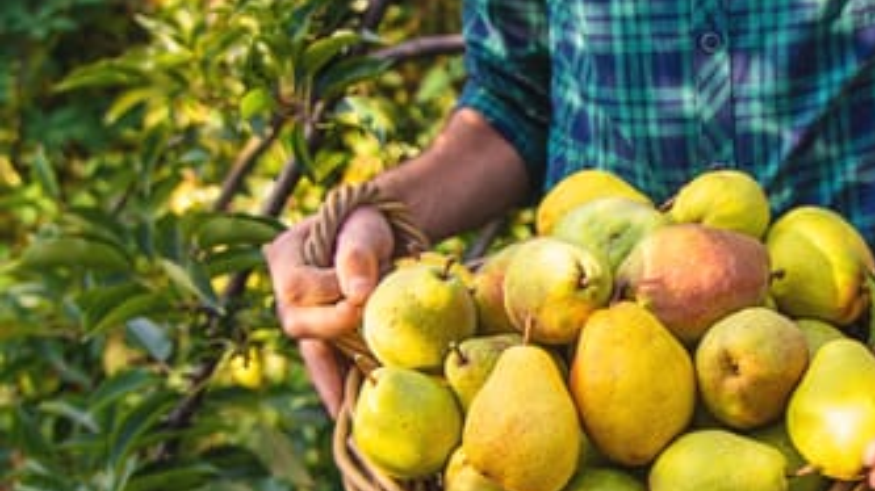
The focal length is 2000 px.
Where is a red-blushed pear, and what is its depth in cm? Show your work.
Pixel: (695, 277)
Opposite edges: (618, 282), (768, 271)
Size in the image = sqrt((768 - 618)**2 + (282 - 271)**2) = 150 px
Physical size ~ 9.4 cm
Depth = focal length * physical size / size in the image = 2000 * 9.4 / 150 = 125.3 cm
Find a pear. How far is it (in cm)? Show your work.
Pixel: (631, 384)
Opposite edges: (618, 303), (645, 463)
Size in the image = sqrt((645 - 618)**2 + (463 - 303)**2) = 162 px
Physical size ~ 9.9 cm
Depth = focal length * physical size / size in the image = 2000 * 9.9 / 162 = 122.2 cm
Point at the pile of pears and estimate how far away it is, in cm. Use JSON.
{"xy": [634, 368], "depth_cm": 121.0}
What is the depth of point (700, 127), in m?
1.461
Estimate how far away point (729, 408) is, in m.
1.233
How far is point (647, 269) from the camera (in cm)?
126.0
